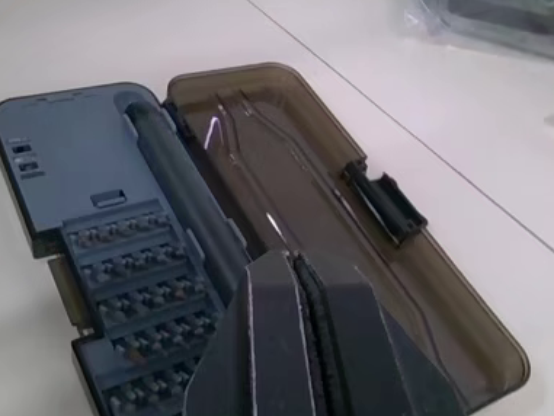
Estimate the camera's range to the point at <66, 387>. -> 18.8 cm
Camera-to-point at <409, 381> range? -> 6.5 cm
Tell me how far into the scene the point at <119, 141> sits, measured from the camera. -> 25.9 cm
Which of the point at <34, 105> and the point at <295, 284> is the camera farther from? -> The point at <34, 105>
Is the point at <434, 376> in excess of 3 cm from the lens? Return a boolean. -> True
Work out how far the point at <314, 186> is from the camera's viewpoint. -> 29.0 cm
